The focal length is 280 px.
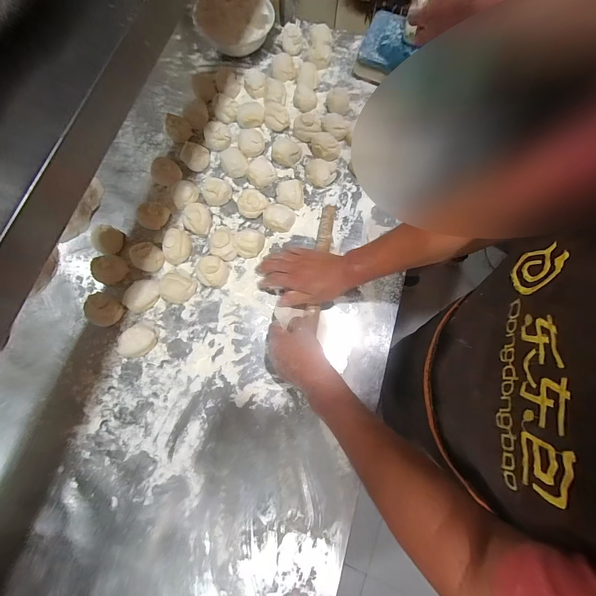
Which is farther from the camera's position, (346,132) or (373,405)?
(346,132)

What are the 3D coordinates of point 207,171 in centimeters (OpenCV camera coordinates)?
(-17.9, -25.0, 56.2)

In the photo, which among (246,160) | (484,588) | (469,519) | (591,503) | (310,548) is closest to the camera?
(591,503)

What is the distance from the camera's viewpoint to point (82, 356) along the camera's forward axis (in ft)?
1.503

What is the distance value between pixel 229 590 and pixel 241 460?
0.520 ft

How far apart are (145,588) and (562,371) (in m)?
0.558

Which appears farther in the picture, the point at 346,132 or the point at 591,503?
the point at 346,132

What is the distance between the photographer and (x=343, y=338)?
1.606ft

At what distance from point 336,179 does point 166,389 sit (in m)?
0.491

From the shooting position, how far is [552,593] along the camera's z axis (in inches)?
6.59

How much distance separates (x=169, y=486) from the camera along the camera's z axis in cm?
41.9

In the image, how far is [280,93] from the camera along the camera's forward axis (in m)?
0.579

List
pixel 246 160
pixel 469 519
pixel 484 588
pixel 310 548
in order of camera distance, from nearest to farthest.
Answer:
pixel 484 588 < pixel 469 519 < pixel 310 548 < pixel 246 160

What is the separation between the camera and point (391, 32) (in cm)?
60.2

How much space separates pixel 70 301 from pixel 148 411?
22.8 centimetres

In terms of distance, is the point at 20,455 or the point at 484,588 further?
the point at 20,455

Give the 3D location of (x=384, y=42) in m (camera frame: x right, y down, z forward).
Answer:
(0.183, -0.536, 0.597)

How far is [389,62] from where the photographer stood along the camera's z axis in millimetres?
585

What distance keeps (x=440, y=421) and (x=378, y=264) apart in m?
0.209

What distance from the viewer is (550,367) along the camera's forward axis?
0.198 m

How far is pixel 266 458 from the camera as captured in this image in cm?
43.7

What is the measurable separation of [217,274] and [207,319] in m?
0.080

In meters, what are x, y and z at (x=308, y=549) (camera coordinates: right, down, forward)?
(0.015, 0.356, 0.402)
